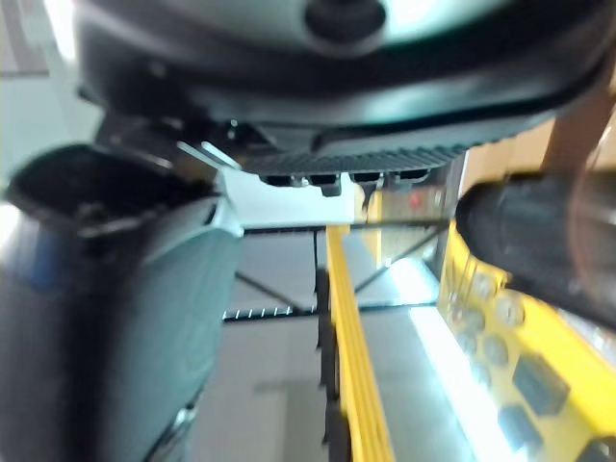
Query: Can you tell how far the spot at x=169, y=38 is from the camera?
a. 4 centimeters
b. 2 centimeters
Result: a
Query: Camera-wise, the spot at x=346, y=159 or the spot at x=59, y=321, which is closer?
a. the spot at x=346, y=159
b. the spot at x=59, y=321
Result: b
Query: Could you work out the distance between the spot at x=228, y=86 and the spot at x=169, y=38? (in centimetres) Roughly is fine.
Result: 1 centimeter
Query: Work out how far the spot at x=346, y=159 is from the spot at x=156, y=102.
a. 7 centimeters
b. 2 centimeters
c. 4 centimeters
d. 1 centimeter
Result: c
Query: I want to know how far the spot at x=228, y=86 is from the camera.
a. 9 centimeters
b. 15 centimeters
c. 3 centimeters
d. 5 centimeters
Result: d
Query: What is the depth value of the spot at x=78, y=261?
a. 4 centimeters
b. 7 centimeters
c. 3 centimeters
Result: a
